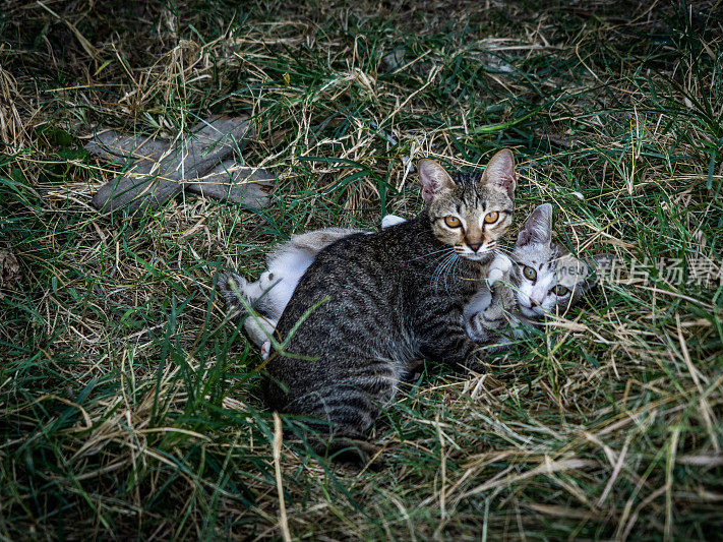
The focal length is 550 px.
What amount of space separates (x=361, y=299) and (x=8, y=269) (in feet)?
6.51

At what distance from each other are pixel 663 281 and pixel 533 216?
0.76 m

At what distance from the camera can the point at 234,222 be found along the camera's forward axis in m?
3.70

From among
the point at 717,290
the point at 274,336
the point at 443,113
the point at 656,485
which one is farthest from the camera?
the point at 443,113

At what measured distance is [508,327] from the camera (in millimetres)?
2799

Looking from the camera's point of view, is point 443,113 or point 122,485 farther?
point 443,113

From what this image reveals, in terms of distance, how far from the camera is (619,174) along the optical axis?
311cm

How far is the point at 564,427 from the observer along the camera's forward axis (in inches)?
85.4

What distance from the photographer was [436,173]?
9.68 ft

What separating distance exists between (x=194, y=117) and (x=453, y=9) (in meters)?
2.56

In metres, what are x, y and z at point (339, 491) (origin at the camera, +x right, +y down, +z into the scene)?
(-0.09, 0.89, 2.23)

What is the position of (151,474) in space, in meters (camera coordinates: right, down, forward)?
(-0.81, 0.78, 2.14)

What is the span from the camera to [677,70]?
12.4 ft

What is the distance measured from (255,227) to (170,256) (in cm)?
60

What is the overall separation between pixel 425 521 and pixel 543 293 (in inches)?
54.0

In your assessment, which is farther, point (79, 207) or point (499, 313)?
point (79, 207)

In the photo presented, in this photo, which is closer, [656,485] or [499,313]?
[656,485]

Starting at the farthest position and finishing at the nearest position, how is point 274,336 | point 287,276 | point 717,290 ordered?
point 287,276
point 274,336
point 717,290

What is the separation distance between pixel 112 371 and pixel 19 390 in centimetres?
37

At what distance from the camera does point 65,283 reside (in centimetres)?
324

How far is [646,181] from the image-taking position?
9.93 feet

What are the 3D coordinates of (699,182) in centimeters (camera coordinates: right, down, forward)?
(183, -48, 294)

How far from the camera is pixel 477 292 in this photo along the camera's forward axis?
3.13 metres
